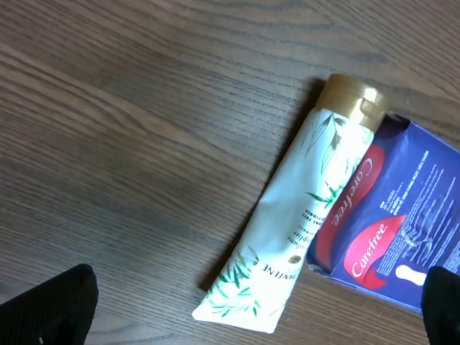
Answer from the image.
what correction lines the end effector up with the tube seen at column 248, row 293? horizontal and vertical 0.4 centimeters left; 10.9 centimeters down
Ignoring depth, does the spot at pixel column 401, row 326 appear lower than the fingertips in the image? Yes
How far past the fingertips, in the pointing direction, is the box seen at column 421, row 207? 11.1 centimeters
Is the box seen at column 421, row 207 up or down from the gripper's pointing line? Down
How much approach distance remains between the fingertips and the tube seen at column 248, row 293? 9.7 centimeters
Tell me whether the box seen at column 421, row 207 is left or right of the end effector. Right
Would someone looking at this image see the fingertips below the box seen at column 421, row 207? Yes
